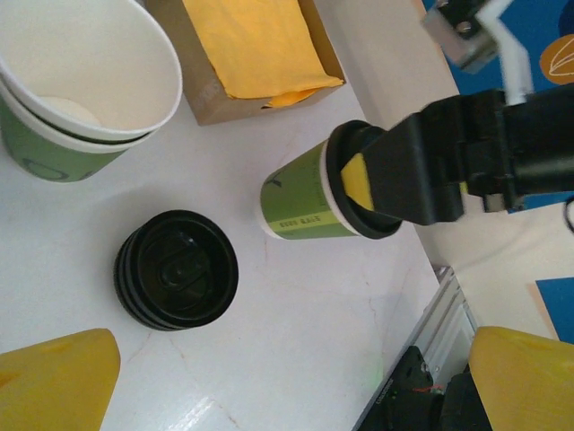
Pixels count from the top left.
Taking the point at 198,65 as the reference, how far behind it is the point at 299,268 in depth?
Around 0.079 meters, I think.
Taking the point at 167,338 as the reference, how far behind it is the napkin box at pixel 251,54 in depth?
Around 0.091 meters, I think.
Taking the point at 160,343 as the reference, how far behind it is the point at 353,327 in depth?
Around 0.159 meters, I think.
How far apart, point to point, are the napkin box at pixel 251,54 and the point at 299,268?
I'd say 0.242 meters.
The point at 345,329 is less than 0.64 meters from camera, true? Write 1 for yes and 0 for no.
1
